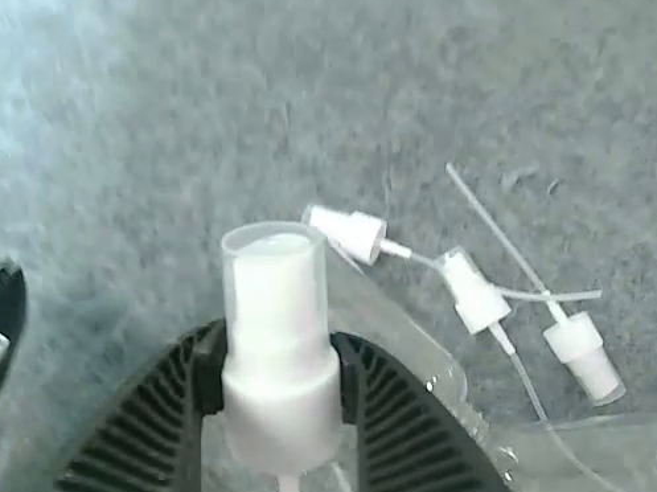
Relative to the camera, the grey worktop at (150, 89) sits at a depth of 35.9 cm.
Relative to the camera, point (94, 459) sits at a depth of 8.9 cm.
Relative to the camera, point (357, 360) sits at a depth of 12.0 cm.
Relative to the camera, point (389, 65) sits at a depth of 35.5 cm.
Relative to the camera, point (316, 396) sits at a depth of 11.6 cm.
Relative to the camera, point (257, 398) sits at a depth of 11.4 cm.
